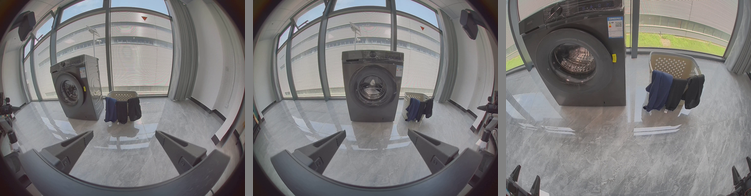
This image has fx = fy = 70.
1. Could you figure out which of the spot at pixel (373, 121) and the machine near (372, 85) is farther away?
spot at pixel (373, 121)
2. Could you figure out which of the spot at pixel (397, 45) and the spot at pixel (352, 98) is farther away?
spot at pixel (397, 45)
3. Could you figure out which of the spot at pixel (350, 132) and the spot at pixel (391, 141) is farther away?
spot at pixel (350, 132)
4. How far back from the lens is the spot at pixel (360, 90)? Give it in cm.
66.3
5. I'd like the distance from the camera to the spot at pixel (374, 105). Give it in cm.
72.7
6. Kindly provide the distance between the machine near (372, 85) and the spot at pixel (373, 121). Give it in cm.
47.3
